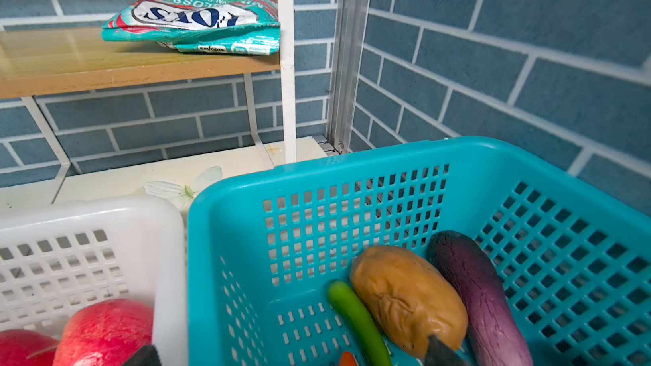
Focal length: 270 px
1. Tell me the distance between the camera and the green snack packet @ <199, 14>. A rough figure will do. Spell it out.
twenty-one centimetres
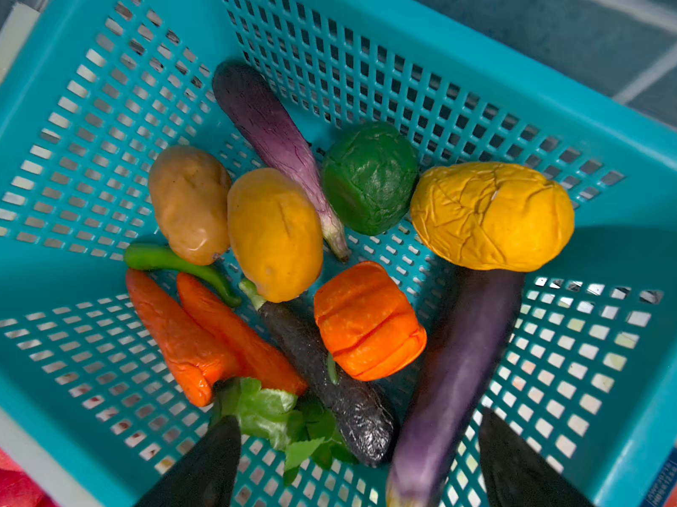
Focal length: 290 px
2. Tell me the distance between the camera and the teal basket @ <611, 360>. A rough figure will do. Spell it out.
thirteen centimetres
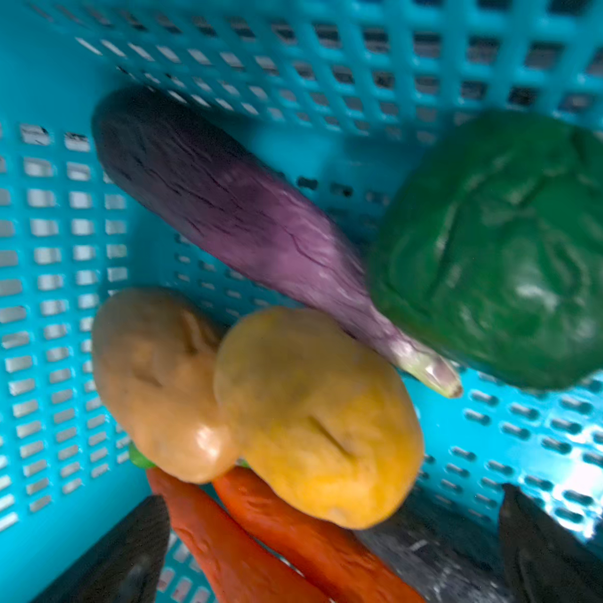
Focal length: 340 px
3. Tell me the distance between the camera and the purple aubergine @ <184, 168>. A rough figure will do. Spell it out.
twelve centimetres
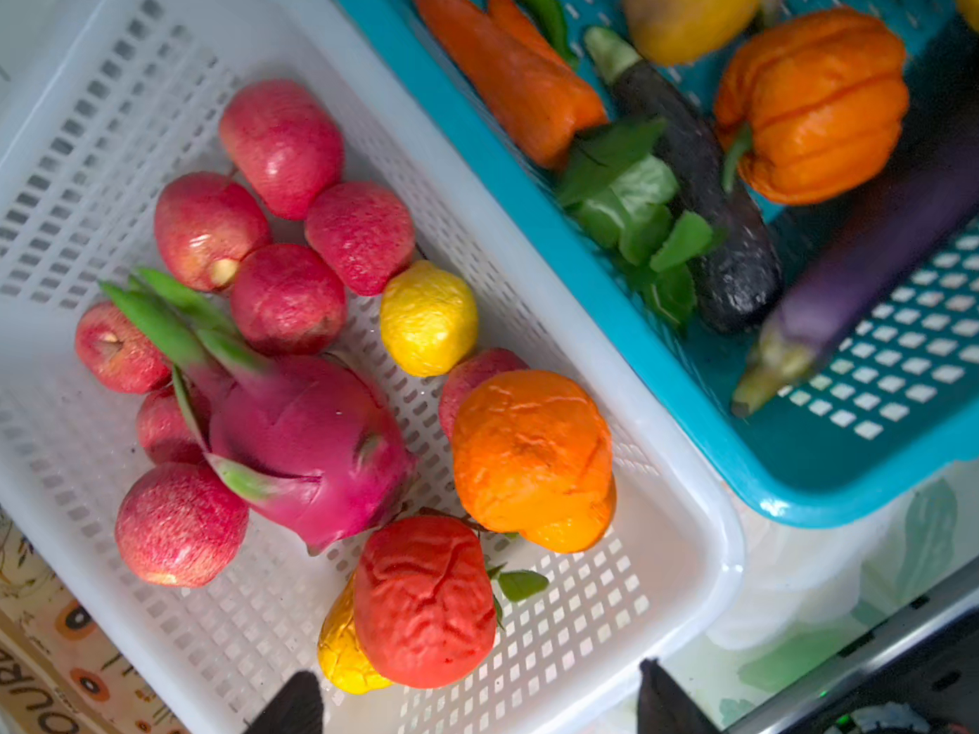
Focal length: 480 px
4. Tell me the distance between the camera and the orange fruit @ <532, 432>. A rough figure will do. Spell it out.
seventeen centimetres
